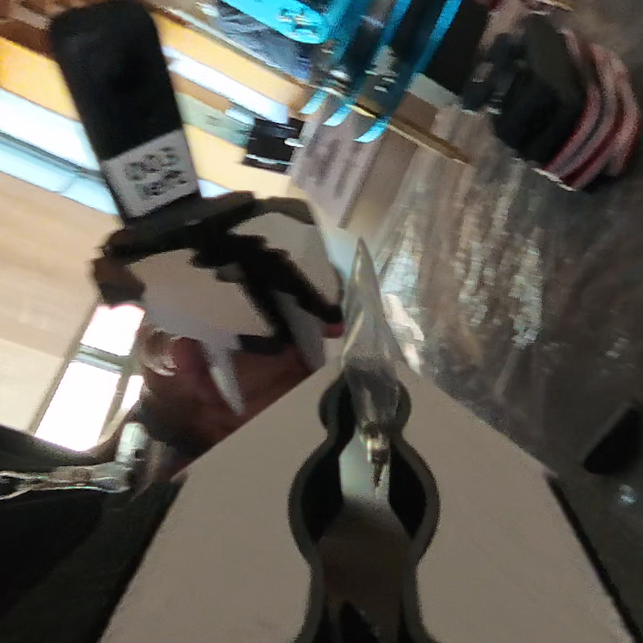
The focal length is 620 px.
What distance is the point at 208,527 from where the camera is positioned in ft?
0.28

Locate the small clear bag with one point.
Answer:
[367,324]

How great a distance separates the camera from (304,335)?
9.75 inches

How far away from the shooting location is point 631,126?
0.576ft

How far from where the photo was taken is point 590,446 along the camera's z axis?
0.14 m
